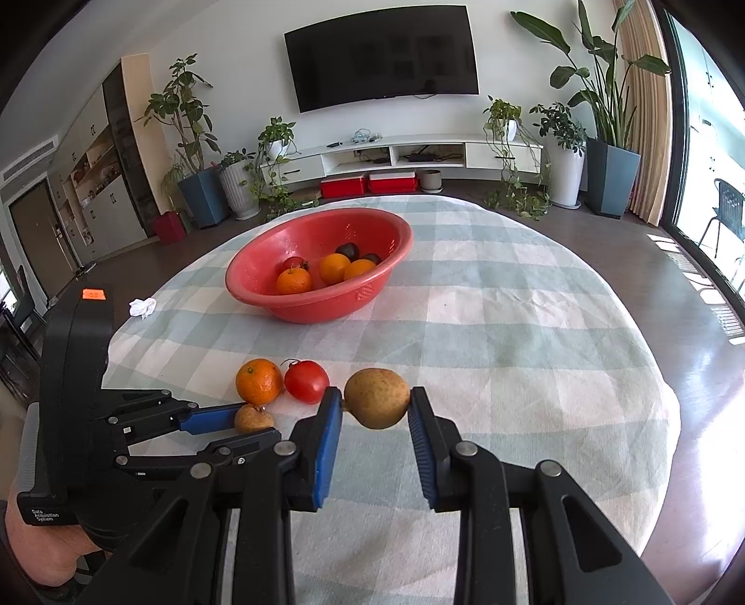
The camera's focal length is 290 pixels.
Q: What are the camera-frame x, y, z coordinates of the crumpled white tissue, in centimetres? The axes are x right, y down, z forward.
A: -36.1, -2.4, 33.8
